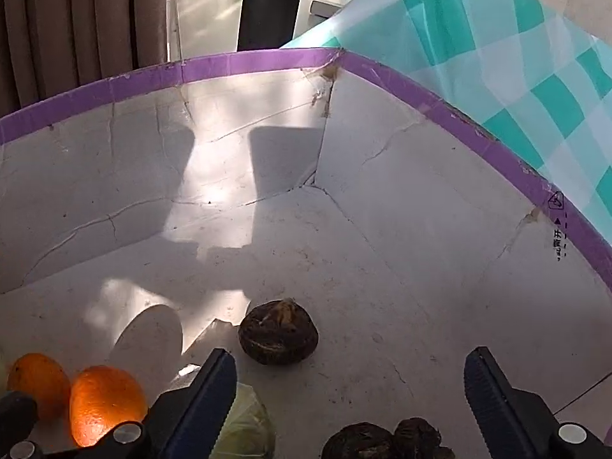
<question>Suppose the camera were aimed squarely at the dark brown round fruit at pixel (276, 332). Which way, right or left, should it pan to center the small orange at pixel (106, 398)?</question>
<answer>left</answer>
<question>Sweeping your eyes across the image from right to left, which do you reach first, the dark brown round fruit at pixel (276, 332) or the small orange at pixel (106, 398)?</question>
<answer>the dark brown round fruit</answer>
